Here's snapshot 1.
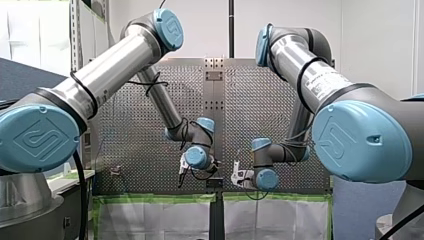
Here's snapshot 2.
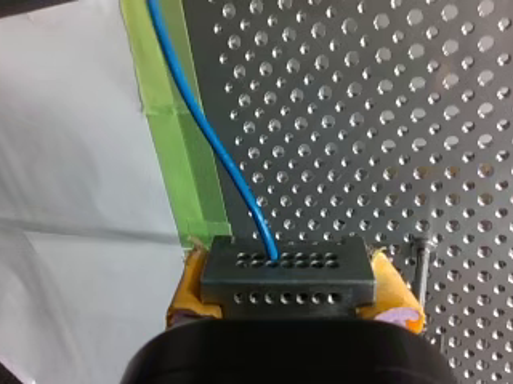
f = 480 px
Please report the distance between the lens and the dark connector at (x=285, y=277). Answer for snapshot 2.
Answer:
118 millimeters
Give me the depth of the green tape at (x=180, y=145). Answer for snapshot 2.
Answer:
385 millimeters
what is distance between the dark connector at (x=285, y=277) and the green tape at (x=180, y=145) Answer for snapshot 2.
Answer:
282 millimeters
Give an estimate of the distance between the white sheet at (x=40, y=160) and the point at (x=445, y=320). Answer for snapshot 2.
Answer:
376 millimeters
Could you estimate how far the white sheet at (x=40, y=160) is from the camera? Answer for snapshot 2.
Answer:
455 millimeters
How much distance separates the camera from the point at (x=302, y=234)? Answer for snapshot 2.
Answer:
378 millimeters
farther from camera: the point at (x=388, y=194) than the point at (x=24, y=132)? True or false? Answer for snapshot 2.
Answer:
False
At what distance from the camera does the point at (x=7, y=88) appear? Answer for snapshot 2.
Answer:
433 millimeters
